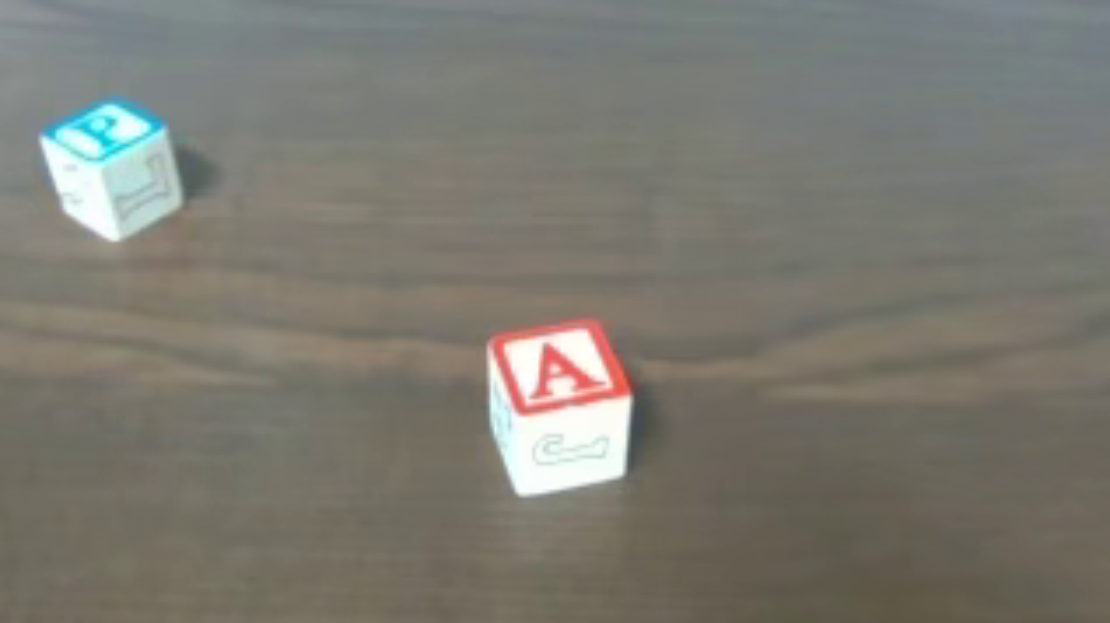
The cube at pixel (106, 148) has a width of 3.9 cm.
